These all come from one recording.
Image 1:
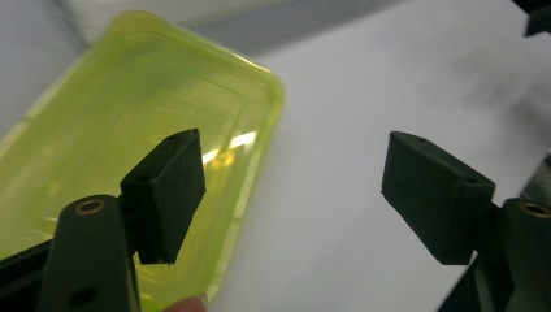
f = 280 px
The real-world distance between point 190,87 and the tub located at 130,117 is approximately 0.050 m.
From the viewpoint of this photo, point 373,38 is 0.318 m away.
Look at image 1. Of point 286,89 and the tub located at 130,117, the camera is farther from point 286,89.
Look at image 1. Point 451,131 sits 0.291 m from the camera.
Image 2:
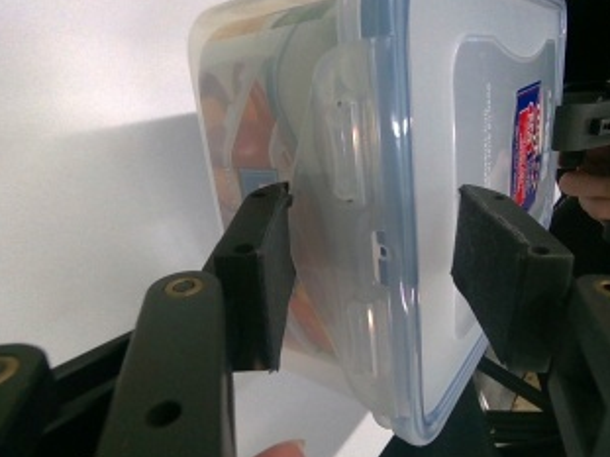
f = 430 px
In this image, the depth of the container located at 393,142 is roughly 0.096 m.
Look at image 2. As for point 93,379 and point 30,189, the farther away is point 30,189.
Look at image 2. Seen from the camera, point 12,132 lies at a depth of 0.121 m.
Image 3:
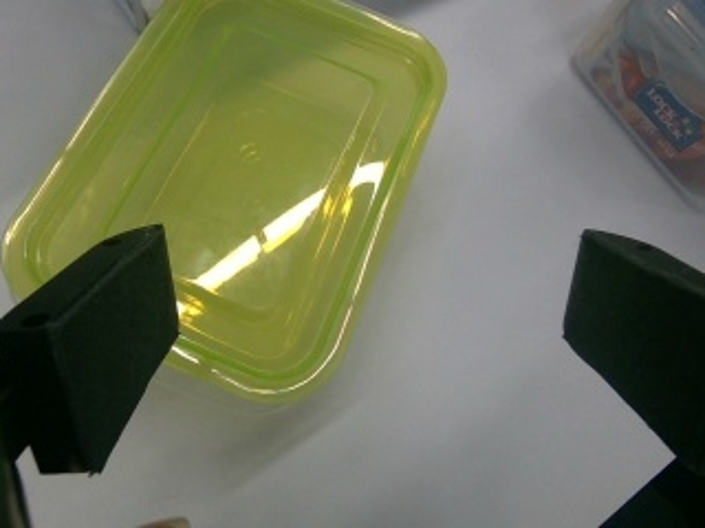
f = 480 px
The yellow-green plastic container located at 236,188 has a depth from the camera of 0.205 m.
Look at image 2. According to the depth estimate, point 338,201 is 0.112 m from the camera.
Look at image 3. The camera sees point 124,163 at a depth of 0.162 m.
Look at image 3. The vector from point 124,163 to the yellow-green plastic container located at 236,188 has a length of 0.052 m.
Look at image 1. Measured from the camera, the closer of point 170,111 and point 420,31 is point 170,111.
